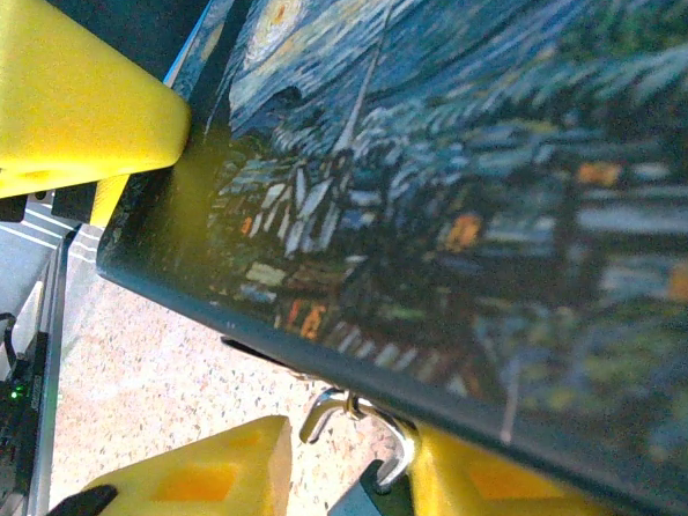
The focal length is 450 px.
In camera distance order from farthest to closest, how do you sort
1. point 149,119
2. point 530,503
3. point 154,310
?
1. point 154,310
2. point 149,119
3. point 530,503

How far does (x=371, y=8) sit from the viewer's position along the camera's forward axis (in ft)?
0.213

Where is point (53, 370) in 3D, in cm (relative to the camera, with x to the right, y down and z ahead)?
(-26.1, 10.1, 39.9)

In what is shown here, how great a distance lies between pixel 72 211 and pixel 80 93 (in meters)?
0.091

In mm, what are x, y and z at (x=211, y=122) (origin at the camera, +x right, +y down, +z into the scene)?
(-28, -29, 96)

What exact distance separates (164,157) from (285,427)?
2.48 inches

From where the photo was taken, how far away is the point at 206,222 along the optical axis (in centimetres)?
7.9

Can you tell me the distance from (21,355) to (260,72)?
51.6 centimetres

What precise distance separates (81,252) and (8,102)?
499 millimetres

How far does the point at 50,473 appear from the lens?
303 millimetres

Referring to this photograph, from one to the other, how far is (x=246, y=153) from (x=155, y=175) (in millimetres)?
43

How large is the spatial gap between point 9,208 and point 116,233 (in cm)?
6.5

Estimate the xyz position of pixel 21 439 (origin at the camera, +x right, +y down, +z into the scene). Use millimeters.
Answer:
(-259, 145, 354)

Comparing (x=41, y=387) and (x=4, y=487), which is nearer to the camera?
(x=4, y=487)

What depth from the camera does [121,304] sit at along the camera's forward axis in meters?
0.334

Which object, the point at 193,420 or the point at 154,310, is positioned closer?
the point at 193,420

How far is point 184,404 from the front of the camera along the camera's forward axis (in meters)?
0.209

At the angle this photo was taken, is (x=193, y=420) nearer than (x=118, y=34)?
Yes

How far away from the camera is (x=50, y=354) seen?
1.416 ft

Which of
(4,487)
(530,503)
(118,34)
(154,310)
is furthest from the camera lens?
(118,34)

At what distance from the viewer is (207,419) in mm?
190

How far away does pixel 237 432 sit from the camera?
0.266 feet

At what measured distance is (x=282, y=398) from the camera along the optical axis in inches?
6.32
